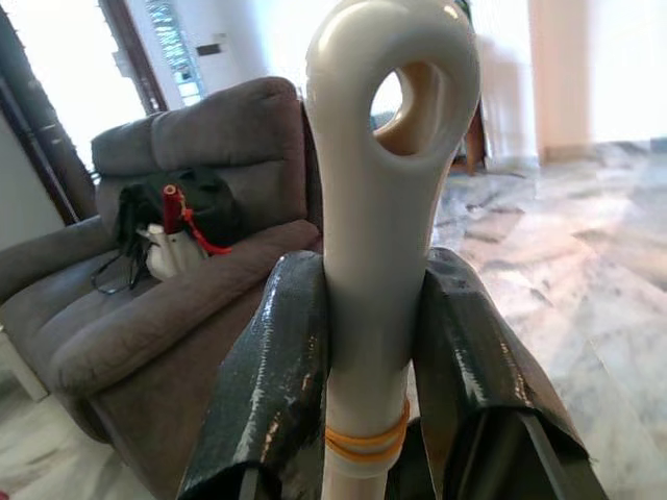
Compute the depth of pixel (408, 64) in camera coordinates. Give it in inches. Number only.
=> 2.5
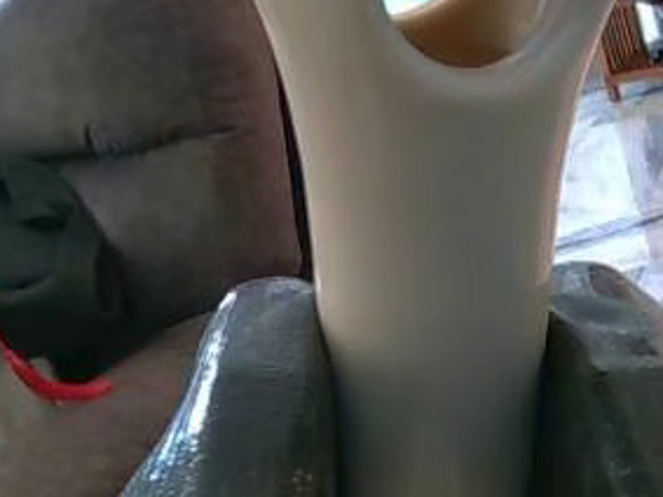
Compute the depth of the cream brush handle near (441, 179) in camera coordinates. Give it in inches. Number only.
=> 2.7
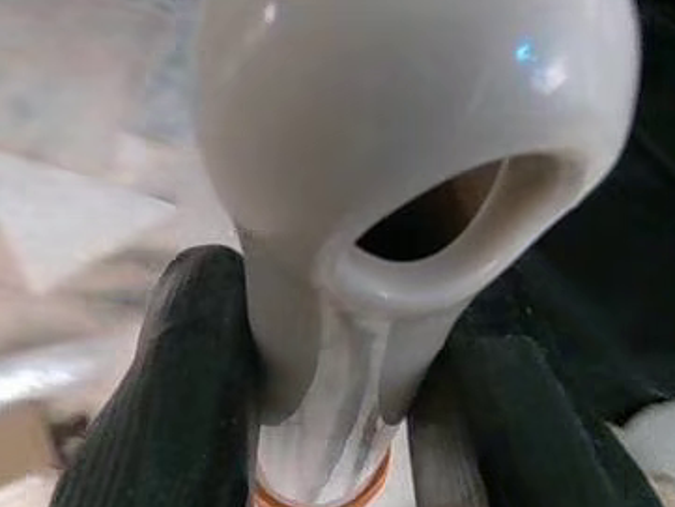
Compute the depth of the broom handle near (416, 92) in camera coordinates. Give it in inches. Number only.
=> 2.4
